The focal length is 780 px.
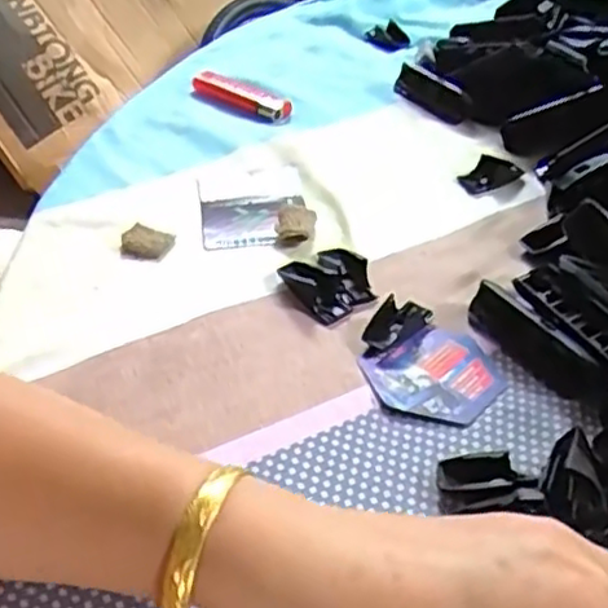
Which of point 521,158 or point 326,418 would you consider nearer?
point 326,418

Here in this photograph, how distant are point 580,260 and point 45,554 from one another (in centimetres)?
28.0

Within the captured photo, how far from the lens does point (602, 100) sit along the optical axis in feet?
1.690

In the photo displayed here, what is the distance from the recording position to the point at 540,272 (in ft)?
1.313

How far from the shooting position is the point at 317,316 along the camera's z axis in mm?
386

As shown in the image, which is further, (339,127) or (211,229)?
(339,127)

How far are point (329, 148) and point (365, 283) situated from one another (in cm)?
14.9

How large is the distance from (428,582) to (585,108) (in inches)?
15.60

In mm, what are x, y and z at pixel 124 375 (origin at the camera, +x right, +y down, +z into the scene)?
(-80, 32, 342)

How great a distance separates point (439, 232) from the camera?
18.05 inches

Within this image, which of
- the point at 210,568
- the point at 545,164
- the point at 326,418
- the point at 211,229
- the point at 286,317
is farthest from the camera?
the point at 545,164

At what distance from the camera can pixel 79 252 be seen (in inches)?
16.85

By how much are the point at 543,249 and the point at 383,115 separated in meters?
0.181

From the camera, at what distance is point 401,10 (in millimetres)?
714

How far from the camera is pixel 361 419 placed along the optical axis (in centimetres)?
34.1

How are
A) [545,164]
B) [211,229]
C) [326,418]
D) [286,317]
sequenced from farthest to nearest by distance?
1. [545,164]
2. [211,229]
3. [286,317]
4. [326,418]

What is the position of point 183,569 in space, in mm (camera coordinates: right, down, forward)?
(-33, 73, 209)

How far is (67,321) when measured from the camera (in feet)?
1.262

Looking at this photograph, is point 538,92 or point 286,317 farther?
point 538,92

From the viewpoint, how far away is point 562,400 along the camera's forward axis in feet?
1.169

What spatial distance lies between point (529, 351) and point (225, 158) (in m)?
0.240

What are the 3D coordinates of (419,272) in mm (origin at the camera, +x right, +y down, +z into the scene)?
(61, -17, 424)

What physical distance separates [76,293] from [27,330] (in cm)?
3.6
